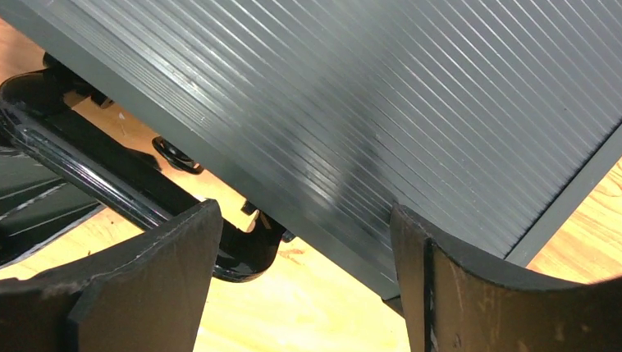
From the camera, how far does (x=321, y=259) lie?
25.7 centimetres

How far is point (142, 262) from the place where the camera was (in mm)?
87

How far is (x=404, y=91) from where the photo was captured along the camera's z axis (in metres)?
0.141

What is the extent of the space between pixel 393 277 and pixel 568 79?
11.6 cm

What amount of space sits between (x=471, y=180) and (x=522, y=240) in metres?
0.040

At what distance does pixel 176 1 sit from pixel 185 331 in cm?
11.3

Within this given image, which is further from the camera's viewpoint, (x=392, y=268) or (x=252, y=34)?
(x=392, y=268)

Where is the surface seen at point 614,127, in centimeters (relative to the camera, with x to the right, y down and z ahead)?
(13.9, -2.2, 15.7)

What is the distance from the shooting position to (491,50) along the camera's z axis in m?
0.142

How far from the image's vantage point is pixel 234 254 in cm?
15.4

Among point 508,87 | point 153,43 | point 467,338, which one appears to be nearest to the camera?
point 467,338

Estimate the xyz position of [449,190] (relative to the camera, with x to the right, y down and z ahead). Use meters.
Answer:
(0.060, 0.006, 0.152)

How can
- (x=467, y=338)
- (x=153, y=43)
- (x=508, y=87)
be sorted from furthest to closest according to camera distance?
(x=508, y=87) → (x=153, y=43) → (x=467, y=338)

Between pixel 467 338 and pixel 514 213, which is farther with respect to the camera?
pixel 514 213

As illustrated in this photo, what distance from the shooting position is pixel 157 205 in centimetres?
14.3

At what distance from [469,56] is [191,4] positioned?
0.362ft

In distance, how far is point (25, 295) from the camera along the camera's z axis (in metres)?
0.053

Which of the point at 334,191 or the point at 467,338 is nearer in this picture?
the point at 467,338

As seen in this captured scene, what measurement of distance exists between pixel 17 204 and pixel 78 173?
0.040m

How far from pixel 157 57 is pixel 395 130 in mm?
95

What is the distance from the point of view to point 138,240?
100mm

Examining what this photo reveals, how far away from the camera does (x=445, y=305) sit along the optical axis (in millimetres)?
82

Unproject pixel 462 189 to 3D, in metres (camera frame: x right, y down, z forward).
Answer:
(0.066, 0.006, 0.153)
